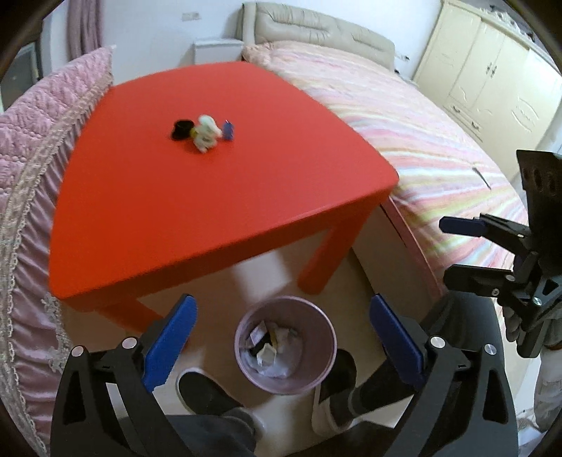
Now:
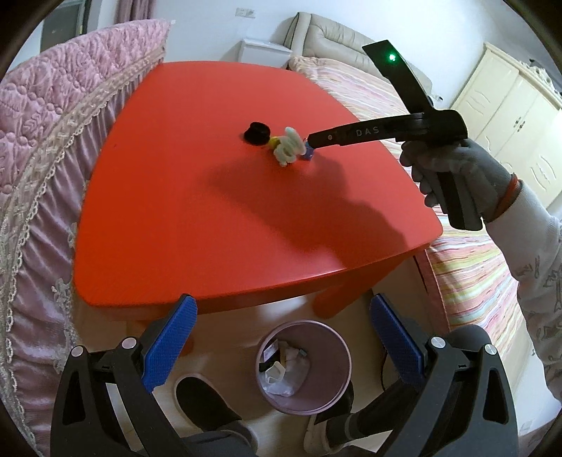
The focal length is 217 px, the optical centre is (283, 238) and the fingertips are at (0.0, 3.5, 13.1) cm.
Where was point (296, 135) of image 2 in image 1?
[210, 122]
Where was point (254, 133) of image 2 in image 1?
[179, 130]
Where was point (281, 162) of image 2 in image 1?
[200, 149]
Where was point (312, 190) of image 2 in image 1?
[240, 165]
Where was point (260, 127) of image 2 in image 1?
[182, 124]
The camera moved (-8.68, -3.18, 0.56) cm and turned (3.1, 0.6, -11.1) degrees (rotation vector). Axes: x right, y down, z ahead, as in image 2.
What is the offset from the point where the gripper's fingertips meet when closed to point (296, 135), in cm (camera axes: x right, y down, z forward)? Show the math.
Same point in image 1: (210, 122)
Lens distortion: too large to triangulate
Depth ≈ 24.2 cm
Right of the camera ≈ 1.6 cm
Down from the camera ≈ -12.5 cm
Offset = (right, down, depth) − fingertips = (1.6, -12.5, 24.2) − (0.0, 3.5, 13.1) = (1.6, -16.0, 11.1) cm
Between the fingers? no
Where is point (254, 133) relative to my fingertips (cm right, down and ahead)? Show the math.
Same point in image 1: (179, 130)
Lens distortion: too large to triangulate
Depth ≈ 26.5 cm
Right of the camera ≈ -3.9 cm
Down from the camera ≈ -14.1 cm
Offset = (right, down, depth) − fingertips = (-3.9, -14.1, 26.5) − (0.0, 3.5, 13.1) = (-3.9, -17.6, 13.4) cm
Between the fingers? no
